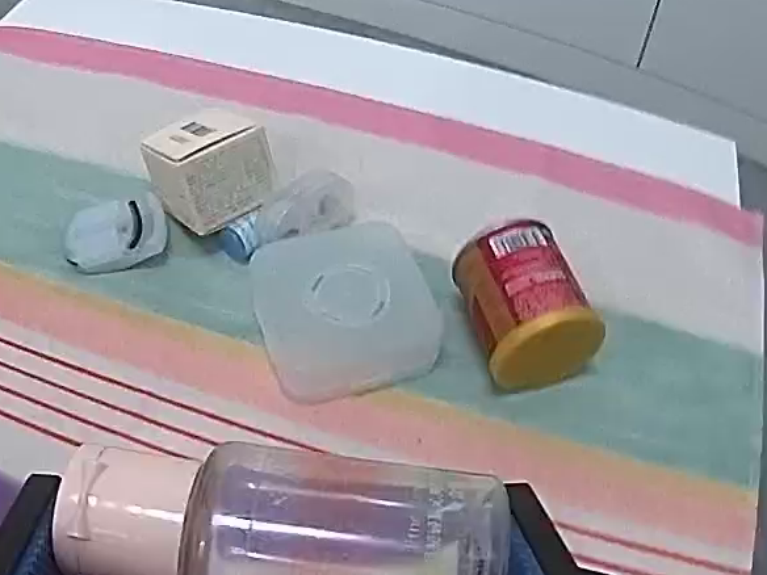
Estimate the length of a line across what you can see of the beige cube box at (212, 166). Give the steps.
True span ≈ 5.8 cm
Endpoints: (188, 118), (237, 216)
Span in pixels = √((237 - 188)² + (216 - 118)²) = 110 px
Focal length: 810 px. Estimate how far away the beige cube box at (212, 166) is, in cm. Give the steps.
Distance from the camera = focal length × true span / span in pixels = 810 × 5.8 / 110 = 42.7 cm
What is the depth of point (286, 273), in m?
0.387
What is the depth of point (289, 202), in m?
0.405
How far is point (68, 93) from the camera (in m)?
0.514
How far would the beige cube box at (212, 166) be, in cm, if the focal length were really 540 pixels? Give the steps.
Distance from the camera = focal length × true span / span in pixels = 540 × 5.8 / 110 = 28.5 cm
